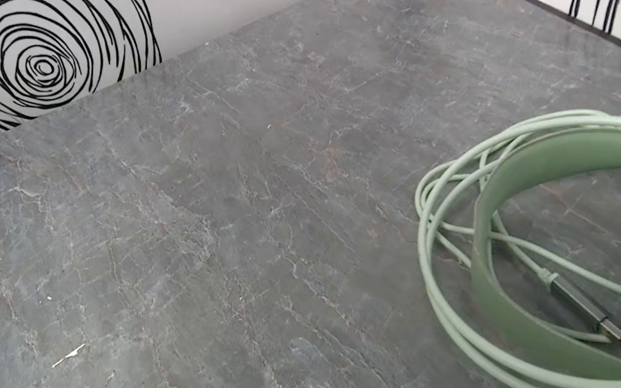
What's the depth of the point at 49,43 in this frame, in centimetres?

The point at 49,43 sits about 54.0 cm away.

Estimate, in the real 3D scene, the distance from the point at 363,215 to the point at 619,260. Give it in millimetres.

That's roughly 172 mm.

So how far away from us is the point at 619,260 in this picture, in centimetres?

Looks like 29.3 cm.

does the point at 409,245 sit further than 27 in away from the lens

no

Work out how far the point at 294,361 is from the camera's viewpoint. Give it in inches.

10.8 in, roughly.

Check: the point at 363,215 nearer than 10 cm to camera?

no

